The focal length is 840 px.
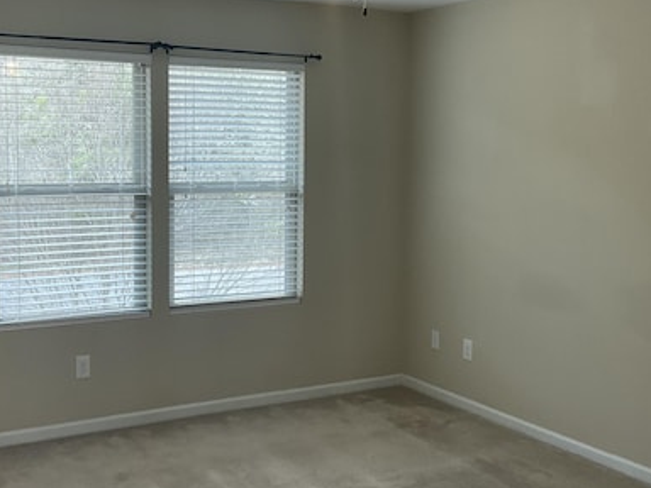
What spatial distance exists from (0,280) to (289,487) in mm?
1778

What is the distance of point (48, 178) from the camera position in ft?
14.0

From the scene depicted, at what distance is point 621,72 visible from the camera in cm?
404

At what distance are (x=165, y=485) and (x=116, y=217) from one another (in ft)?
4.80

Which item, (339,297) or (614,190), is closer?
(614,190)

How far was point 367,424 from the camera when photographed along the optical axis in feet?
15.6

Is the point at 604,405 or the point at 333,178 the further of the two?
the point at 333,178

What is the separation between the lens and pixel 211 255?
15.8 feet

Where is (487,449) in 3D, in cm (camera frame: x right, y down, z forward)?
(83, 105, 441)

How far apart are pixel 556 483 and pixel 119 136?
2779mm

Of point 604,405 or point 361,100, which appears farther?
point 361,100

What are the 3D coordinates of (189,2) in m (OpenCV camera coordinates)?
(-0.75, -1.33, 4.56)

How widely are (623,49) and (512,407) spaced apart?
6.58 ft

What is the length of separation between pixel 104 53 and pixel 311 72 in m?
1.26

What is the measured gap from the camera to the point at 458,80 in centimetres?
501

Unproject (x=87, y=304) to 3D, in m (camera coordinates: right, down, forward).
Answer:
(-1.27, 0.32, 4.46)

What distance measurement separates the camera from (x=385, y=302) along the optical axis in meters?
5.44

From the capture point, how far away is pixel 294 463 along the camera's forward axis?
13.5 feet

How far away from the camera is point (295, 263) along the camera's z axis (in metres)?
5.12

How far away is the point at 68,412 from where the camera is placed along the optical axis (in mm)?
4425

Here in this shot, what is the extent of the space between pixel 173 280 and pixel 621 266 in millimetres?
2340
